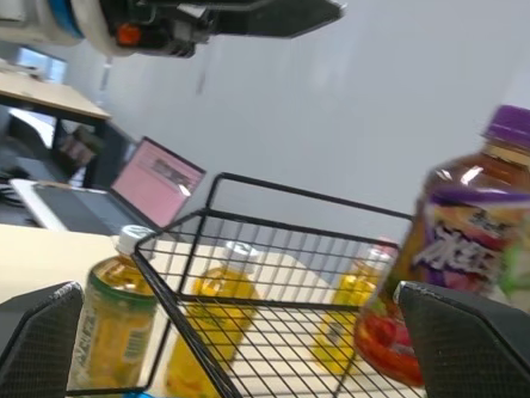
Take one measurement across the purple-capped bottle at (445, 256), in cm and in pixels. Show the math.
Real size ≈ 15.1 cm
Endpoints: (380, 372), (528, 110)
Apparent size = √((528 − 380)² + (372 − 110)²) = 301 px
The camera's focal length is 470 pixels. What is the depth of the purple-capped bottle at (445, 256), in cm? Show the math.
Distance = focal length × real size / apparent size = 470 × 15.1 / 301 = 23.6 cm
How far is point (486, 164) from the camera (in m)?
0.230
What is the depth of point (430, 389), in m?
0.092
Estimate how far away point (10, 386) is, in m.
0.066
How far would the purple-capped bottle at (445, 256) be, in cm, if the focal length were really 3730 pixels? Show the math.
Distance = focal length × real size / apparent size = 3730 × 15.1 / 301 = 187.1 cm
